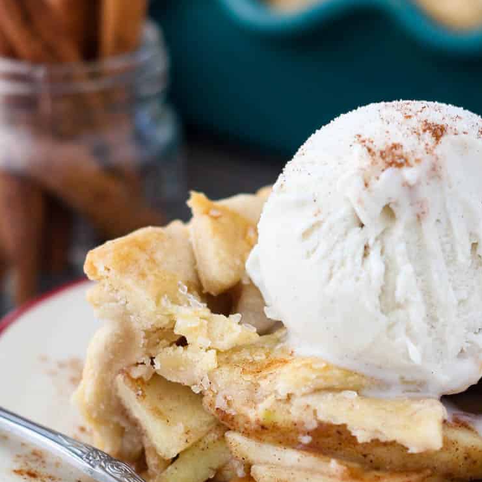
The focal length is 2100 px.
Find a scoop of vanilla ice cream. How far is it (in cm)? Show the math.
Position in the image: (399, 244)
Opposite edges: (373, 375), (430, 104)
Size in the image = √((430 − 373)² + (375 − 104)²) = 277 px
Physical size ≈ 5.4 cm
Depth = focal length × physical size / size in the image = 2100 × 5.4 / 277 = 40.9 cm
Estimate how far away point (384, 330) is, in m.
0.406
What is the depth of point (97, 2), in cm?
60.2
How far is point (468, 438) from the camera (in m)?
0.403
